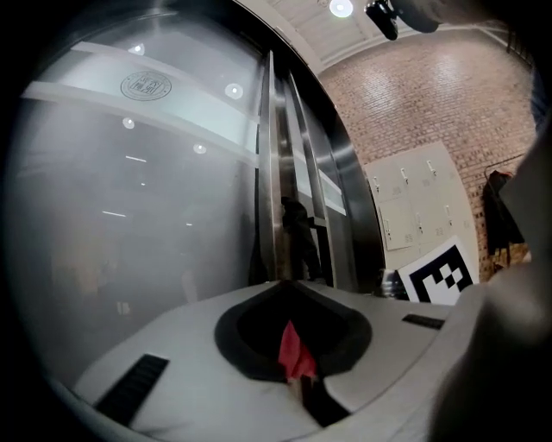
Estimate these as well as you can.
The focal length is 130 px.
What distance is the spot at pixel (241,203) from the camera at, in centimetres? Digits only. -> 28.2
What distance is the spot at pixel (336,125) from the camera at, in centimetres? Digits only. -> 118.0
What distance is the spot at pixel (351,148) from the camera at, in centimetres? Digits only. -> 107.9
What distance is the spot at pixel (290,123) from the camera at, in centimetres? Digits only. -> 56.3
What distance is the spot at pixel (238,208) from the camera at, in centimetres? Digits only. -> 27.4
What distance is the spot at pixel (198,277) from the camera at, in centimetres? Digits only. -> 18.6
